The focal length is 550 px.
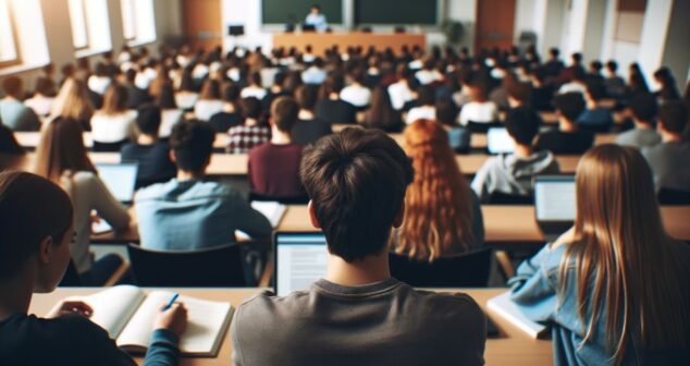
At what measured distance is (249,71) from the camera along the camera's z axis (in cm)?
937

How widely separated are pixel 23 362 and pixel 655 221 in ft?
5.34

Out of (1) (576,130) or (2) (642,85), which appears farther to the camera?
(2) (642,85)

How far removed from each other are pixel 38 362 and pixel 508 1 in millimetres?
17993

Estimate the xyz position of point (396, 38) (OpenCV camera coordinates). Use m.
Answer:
(1.42, -3.95, 14.94)

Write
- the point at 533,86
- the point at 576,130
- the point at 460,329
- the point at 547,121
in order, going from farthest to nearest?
the point at 533,86
the point at 547,121
the point at 576,130
the point at 460,329

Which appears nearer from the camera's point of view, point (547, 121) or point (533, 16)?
point (547, 121)

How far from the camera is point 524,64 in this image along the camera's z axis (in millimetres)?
9789

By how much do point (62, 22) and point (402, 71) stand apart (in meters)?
6.71

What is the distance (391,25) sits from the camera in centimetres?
1645

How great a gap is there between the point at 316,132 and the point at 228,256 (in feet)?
8.83

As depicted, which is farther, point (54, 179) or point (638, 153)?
point (54, 179)

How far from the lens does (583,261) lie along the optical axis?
1565 millimetres

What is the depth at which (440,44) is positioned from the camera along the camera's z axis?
16703mm

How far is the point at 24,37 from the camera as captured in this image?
9508mm

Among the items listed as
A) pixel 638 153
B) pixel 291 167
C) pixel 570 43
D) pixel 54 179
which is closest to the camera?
pixel 638 153

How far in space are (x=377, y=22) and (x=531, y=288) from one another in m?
15.6

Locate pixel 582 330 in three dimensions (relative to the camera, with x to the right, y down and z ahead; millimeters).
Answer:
(690, 428, 1583)

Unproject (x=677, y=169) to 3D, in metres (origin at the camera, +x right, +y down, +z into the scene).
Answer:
(2.24, -0.09, 3.67)

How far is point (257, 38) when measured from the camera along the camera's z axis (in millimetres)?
16703

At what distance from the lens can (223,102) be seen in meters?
6.34

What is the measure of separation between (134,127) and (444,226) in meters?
3.79

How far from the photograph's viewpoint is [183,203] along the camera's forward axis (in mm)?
2451
